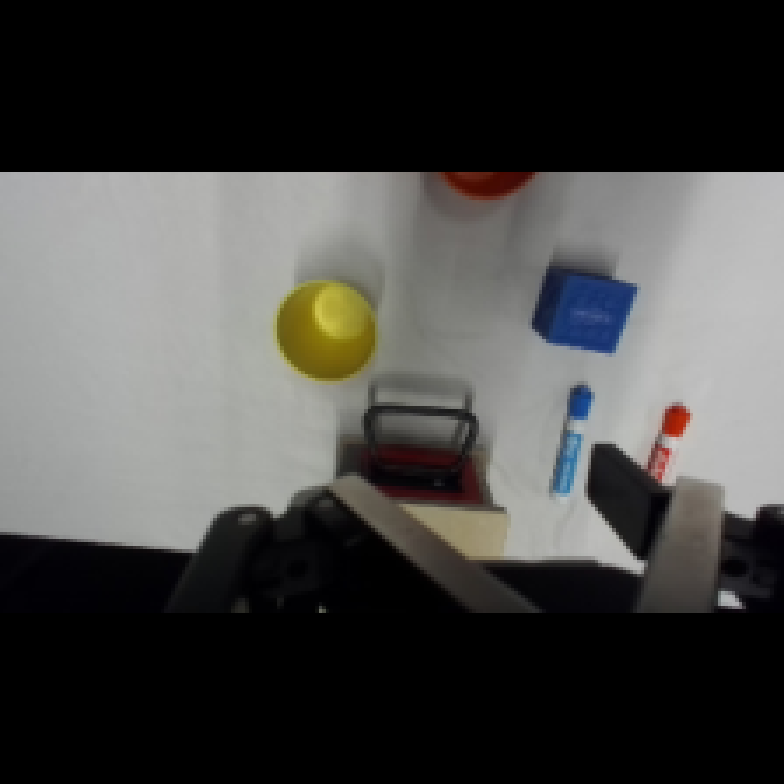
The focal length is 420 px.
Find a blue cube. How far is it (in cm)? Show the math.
Position in the image: (586, 309)
Endpoints: (570, 346), (594, 273)
Size in the image = √((594 - 570)² + (346 - 273)²) = 77 px
True size ≈ 5.7 cm
Depth = focal length · true size / size in the image = 420 · 5.7 / 77 = 31.1 cm
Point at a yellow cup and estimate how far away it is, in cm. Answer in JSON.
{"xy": [327, 330], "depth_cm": 39.5}
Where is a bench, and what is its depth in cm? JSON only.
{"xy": [141, 351], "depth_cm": 41.7}
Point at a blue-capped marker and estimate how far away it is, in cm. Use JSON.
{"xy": [572, 439], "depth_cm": 40.3}
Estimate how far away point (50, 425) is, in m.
0.454
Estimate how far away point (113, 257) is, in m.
0.384
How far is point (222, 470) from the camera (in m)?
0.463
